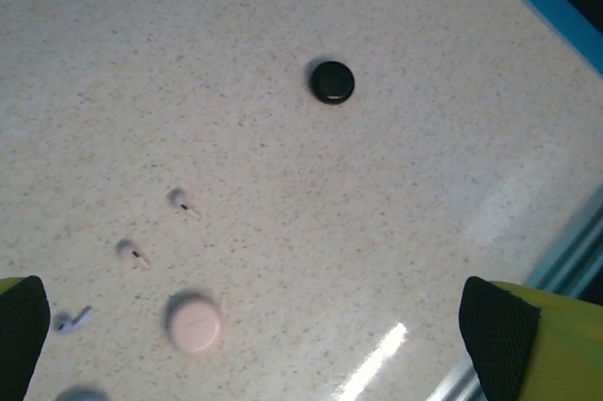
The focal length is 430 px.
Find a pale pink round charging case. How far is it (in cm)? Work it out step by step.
Position in the image: (195, 327)
Edges: (196, 297), (196, 355)
Size in the image = 355 − 297 = 58 px
Physical size ≈ 5.0 cm
Depth = focal length × physical size ÷ size in the image = 430 × 5.0 ÷ 58 = 37.1 cm
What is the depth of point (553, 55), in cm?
53.1
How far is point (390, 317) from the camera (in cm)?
42.2
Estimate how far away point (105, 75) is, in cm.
44.6
